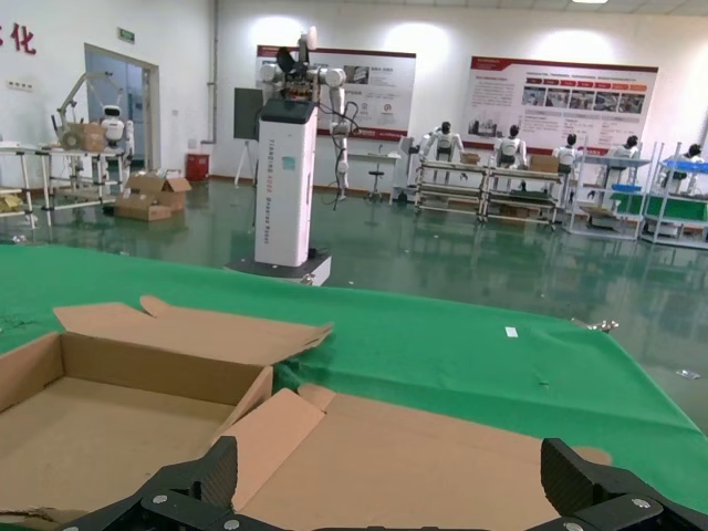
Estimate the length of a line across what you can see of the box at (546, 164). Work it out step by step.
True span ≈ 35.1 cm
Edge pixels: (529, 164), (558, 164)
Span in pixels = 558 - 529 = 29 px
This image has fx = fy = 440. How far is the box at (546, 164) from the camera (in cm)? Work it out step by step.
Depth = focal length × true span / span in pixels = 440 × 35.1 / 29 = 532.6 cm
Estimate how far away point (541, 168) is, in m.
5.575
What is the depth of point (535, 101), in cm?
589.1
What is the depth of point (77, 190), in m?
4.774
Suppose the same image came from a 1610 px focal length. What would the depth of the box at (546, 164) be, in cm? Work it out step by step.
Depth = focal length × true span / span in pixels = 1610 × 35.1 / 29 = 1948.7 cm
